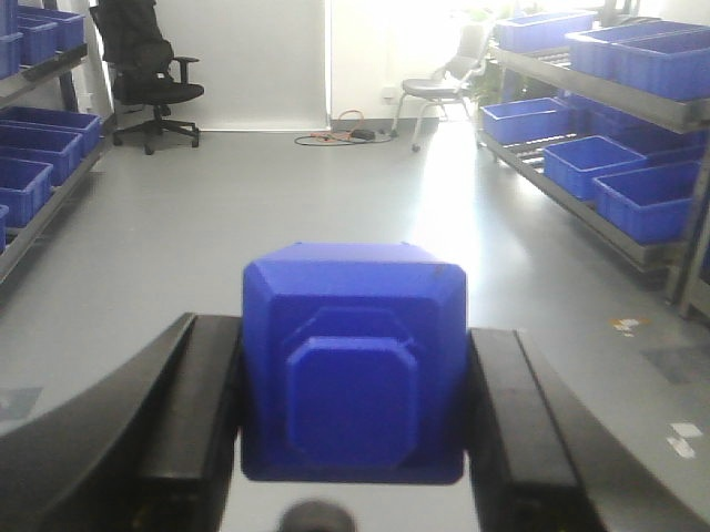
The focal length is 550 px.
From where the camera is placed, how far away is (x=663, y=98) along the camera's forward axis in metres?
1.893

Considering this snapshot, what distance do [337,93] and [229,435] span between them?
4.088 meters

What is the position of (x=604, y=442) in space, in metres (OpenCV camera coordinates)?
(0.036, 0.028, 0.077)

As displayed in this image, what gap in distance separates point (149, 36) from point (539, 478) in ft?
13.027

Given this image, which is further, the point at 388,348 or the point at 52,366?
the point at 52,366

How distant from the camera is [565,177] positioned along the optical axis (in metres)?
2.522

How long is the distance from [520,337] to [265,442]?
5.1 cm

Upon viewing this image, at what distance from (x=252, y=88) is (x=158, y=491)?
4086 mm

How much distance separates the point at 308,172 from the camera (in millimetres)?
3295

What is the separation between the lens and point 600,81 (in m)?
2.203

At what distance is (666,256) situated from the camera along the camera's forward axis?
2.056 meters

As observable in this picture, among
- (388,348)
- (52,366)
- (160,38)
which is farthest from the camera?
(160,38)

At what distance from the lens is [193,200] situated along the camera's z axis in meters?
2.860

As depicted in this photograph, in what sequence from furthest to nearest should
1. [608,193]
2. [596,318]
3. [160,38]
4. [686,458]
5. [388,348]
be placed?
1. [160,38]
2. [608,193]
3. [596,318]
4. [686,458]
5. [388,348]

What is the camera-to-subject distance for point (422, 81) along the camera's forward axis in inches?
152.70

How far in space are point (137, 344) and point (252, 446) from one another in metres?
1.818

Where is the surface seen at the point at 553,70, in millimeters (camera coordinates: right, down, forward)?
(969, -788, 2540)

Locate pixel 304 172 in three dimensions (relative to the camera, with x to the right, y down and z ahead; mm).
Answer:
(-228, -416, 3294)

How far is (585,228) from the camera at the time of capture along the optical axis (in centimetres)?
258.5

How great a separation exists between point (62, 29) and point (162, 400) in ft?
10.056

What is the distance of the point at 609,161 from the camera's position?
2635mm

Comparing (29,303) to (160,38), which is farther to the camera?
(160,38)

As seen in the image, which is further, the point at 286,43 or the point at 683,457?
the point at 286,43
